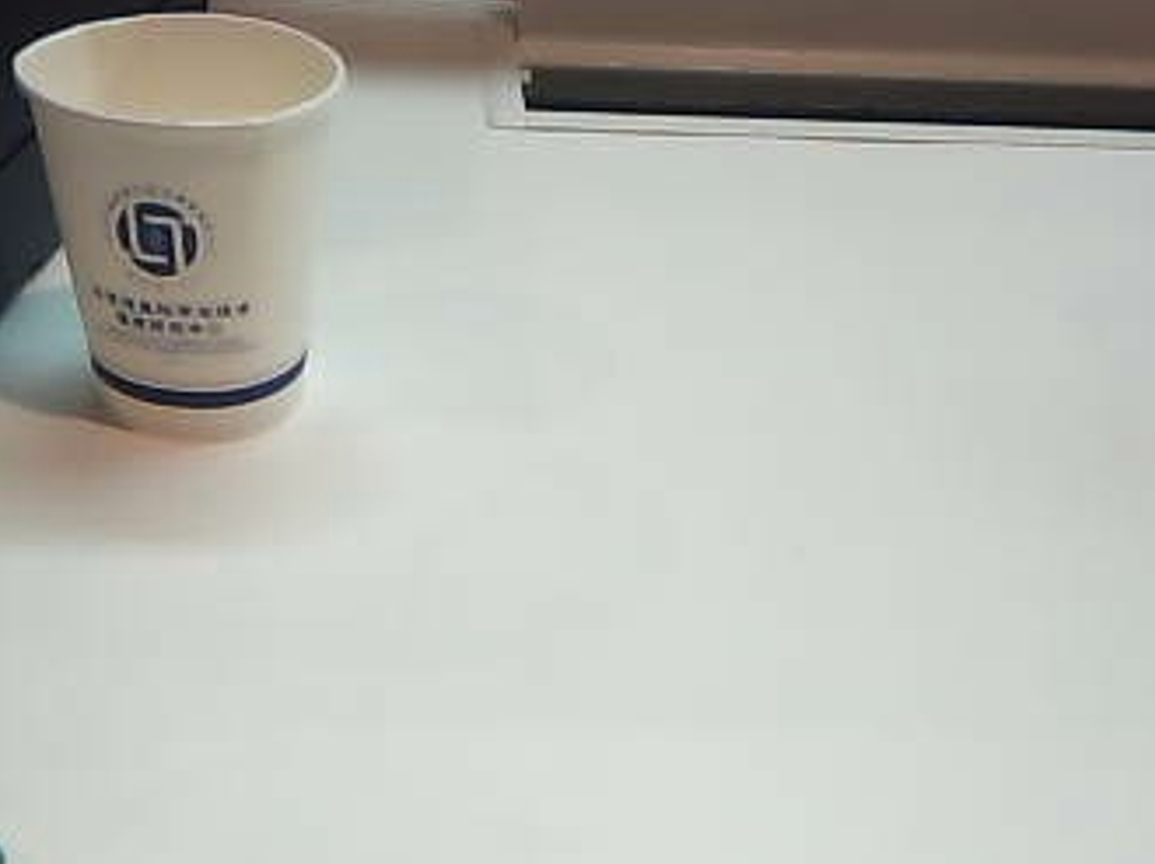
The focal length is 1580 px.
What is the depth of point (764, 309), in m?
0.47
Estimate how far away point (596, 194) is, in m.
0.53
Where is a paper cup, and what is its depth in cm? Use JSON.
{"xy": [218, 316], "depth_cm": 37.1}
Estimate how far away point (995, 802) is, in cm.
30.4
